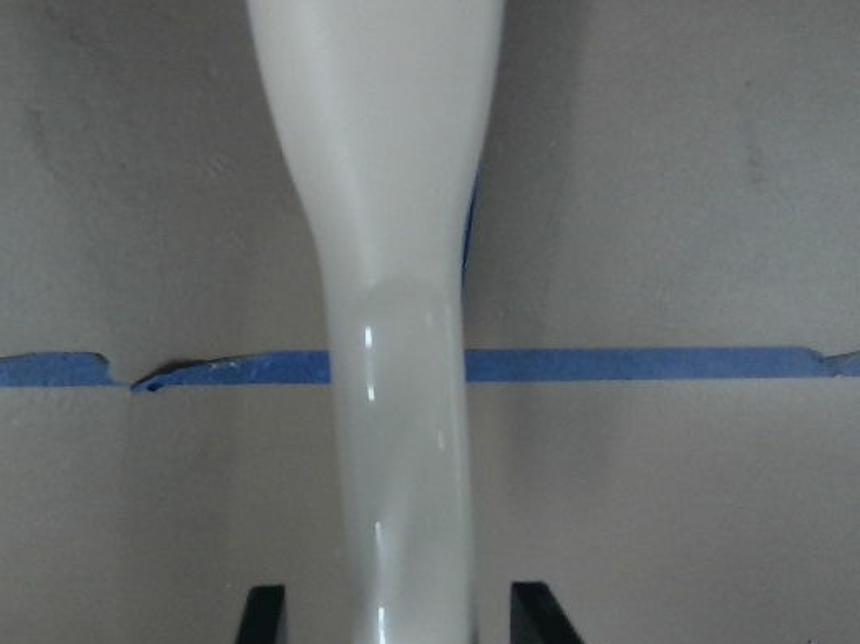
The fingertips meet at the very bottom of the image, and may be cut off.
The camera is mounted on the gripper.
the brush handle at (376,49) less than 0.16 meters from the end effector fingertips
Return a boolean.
True

